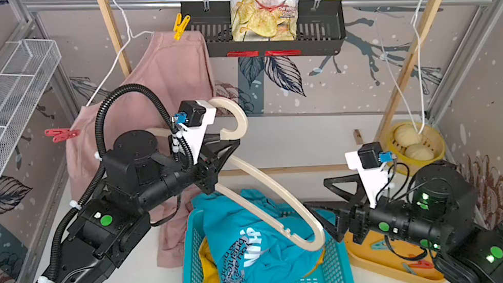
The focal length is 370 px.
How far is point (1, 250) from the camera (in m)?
0.897
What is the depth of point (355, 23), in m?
1.055
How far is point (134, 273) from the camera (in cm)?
89.0
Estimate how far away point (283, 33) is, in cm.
88.7
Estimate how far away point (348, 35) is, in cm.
108.1
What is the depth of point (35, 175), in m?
1.013
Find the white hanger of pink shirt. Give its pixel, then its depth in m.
(132, 34), 0.683 m
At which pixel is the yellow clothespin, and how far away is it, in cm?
(180, 24), 78.3 cm
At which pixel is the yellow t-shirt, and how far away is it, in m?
(209, 260), 0.854 m
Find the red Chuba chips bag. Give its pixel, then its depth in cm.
(260, 12), 87.1 cm
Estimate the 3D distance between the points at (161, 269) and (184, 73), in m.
0.473
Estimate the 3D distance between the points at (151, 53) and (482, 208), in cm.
98.6
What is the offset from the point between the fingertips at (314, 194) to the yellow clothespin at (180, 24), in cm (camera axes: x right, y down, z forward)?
-25.1, -34.0, 14.4
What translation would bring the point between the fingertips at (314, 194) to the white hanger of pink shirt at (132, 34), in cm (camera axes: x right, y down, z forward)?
-32.5, -28.9, 4.4
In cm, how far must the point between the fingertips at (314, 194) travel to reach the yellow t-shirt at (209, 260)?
34.1
